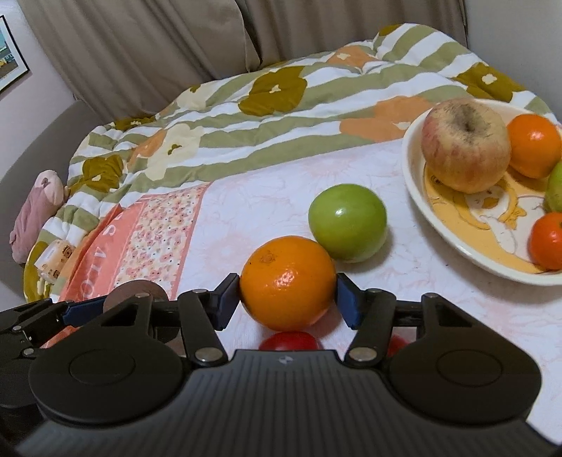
- From where this photo was taken, how far away is the point at 236,167?
- About 64.8 cm.
- Of the point at 92,191 and the point at 175,85, which lies nearer to the camera?
- That would be the point at 92,191.
- Is the point at 172,104 more than 200 cm from where the picture was taken?
- No
